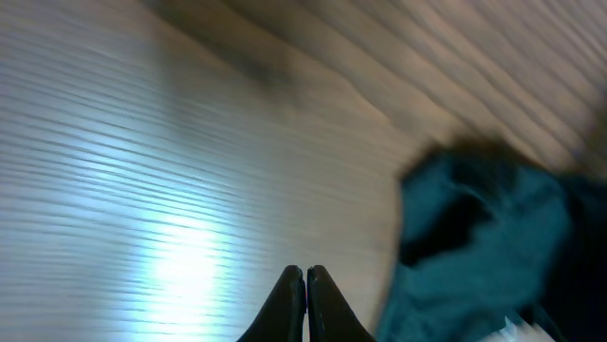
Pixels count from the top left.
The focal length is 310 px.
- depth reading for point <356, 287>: 21 centimeters.
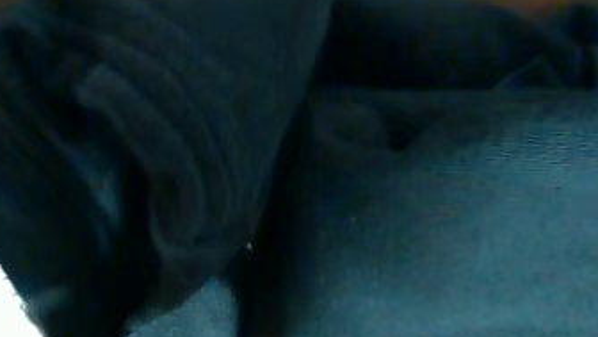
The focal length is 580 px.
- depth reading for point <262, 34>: 9 centimeters.
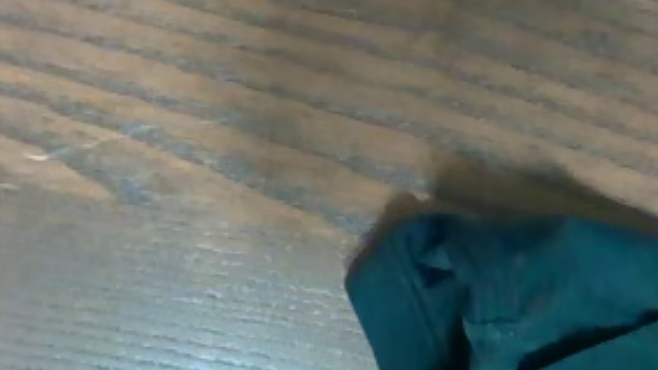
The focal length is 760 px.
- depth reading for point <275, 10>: 25 centimeters.
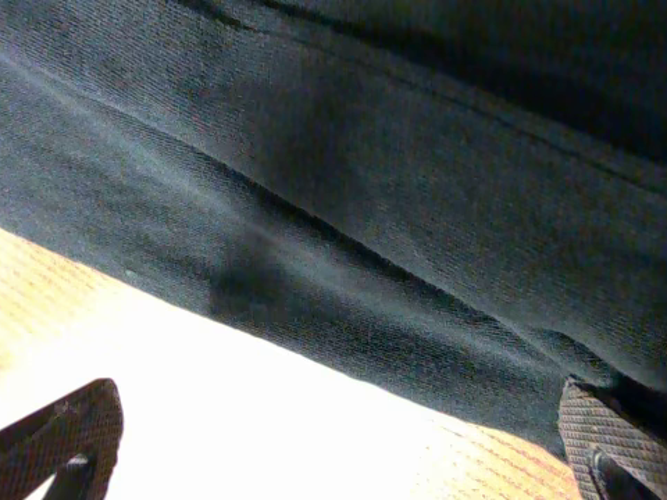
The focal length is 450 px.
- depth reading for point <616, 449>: 8 centimeters.
